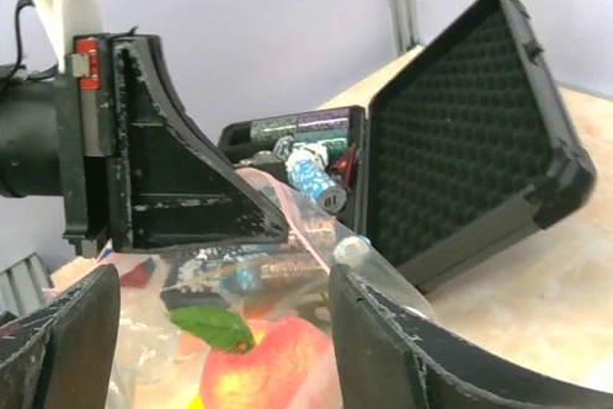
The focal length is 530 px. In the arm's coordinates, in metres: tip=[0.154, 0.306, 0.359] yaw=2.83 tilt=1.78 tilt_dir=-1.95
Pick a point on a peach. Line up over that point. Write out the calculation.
Peach: pixel (266, 377)
Going straight down, the gripper lands: below the image
Error right in the image ≈ -0.018 m
Error up in the image ≈ 0.052 m
Image right, in the arm's axes = (cos(yaw), sin(yaw)) = (cos(2.83), sin(2.83)) = (-0.952, 0.307)
Image up, in the arm's axes = (-sin(yaw), cos(yaw)) = (-0.307, -0.952)
Move = error right × image right + error up × image up = -0.018 × (-0.952, 0.307) + 0.052 × (-0.307, -0.952) = (0.001, -0.055) m
Target = tip + move = (0.154, 0.306) + (0.001, -0.055) = (0.155, 0.251) m
Distance to move = √(0.001² + (-0.055)²) = 0.055 m
Lined up to begin with (within 0.02 m)? 0.055 ≥ 0.02, so no
